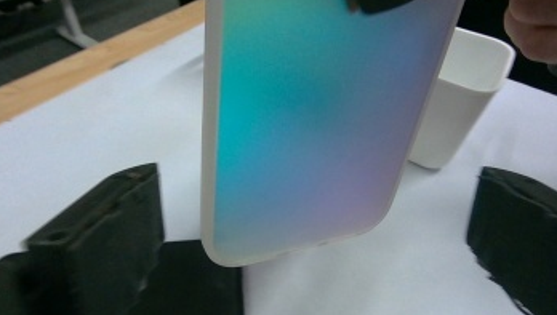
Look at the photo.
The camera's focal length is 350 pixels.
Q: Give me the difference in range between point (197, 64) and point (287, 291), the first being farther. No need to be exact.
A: Approximately 20 centimetres
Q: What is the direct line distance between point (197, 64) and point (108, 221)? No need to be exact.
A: Approximately 39 centimetres
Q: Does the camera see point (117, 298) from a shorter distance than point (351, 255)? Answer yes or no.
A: Yes
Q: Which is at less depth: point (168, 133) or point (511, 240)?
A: Point (511, 240)
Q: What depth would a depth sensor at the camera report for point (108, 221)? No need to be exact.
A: Approximately 7 centimetres
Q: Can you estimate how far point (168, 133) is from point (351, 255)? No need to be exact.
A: Approximately 21 centimetres
